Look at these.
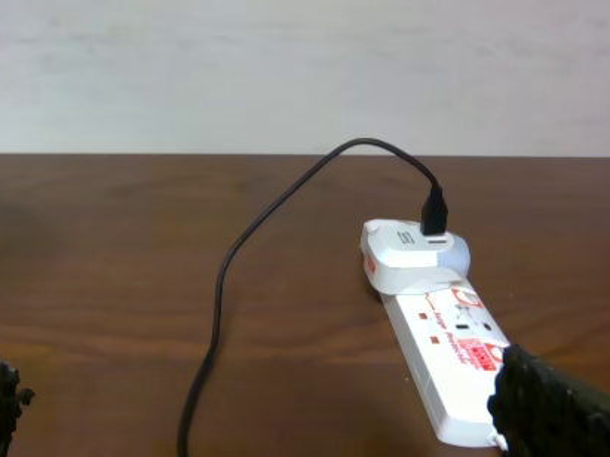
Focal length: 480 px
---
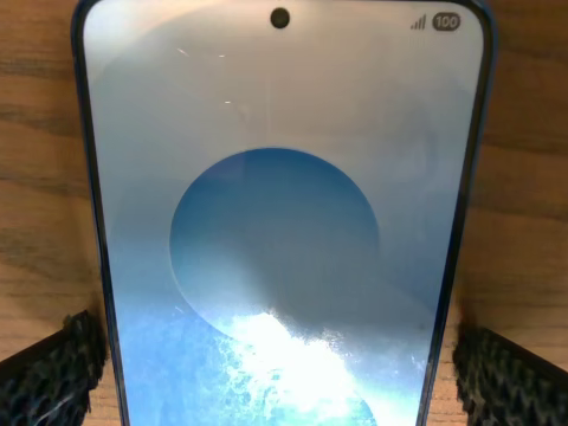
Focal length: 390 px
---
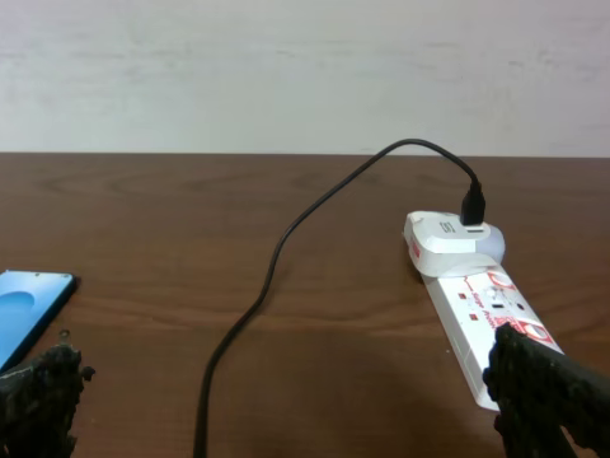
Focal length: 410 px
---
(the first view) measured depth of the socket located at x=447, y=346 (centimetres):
31.0
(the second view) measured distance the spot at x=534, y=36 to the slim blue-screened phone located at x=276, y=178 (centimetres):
5.7
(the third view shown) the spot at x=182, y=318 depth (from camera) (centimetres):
32.2
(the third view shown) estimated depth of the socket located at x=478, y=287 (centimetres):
32.9
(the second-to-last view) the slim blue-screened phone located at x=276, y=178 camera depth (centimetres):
7.5
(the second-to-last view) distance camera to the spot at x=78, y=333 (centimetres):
9.1
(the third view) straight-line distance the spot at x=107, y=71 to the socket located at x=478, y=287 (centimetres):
52.1
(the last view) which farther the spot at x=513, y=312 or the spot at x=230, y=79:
spot at x=230, y=79
